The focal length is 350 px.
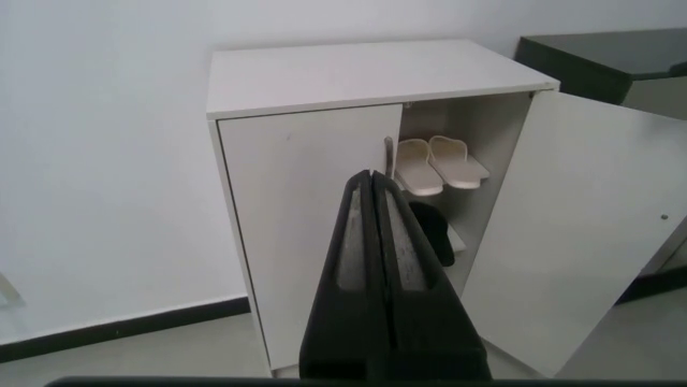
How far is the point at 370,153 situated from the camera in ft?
1.537

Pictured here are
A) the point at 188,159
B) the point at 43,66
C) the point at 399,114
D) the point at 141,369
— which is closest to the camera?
the point at 399,114

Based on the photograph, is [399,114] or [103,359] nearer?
[399,114]

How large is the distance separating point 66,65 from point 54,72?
0.023 meters

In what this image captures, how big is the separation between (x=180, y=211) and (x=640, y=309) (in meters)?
1.327

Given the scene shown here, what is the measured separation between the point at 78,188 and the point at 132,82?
0.798 ft

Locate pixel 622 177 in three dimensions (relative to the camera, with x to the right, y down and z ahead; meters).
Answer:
(0.389, -0.030, 0.485)

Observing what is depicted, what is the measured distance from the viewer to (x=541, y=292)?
65.3cm

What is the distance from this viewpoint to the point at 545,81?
0.480 metres

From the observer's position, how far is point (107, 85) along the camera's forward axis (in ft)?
1.876

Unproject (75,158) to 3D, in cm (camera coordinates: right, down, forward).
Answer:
(-47.6, -7.3, 62.7)

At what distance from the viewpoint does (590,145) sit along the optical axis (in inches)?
19.27

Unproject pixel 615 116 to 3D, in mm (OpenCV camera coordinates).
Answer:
(357, -107, 455)

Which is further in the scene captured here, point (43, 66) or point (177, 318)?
point (177, 318)

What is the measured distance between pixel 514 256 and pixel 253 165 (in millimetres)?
506

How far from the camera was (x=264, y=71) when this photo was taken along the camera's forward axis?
0.483 m

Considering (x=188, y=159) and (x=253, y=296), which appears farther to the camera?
(x=188, y=159)

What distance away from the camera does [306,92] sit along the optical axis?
42.4 centimetres

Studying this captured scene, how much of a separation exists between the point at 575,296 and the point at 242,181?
1.954 ft

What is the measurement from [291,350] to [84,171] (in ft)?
1.705

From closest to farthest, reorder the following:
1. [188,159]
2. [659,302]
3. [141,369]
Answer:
1. [188,159]
2. [141,369]
3. [659,302]

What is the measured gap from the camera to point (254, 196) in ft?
1.484

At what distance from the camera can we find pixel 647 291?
112.2 centimetres
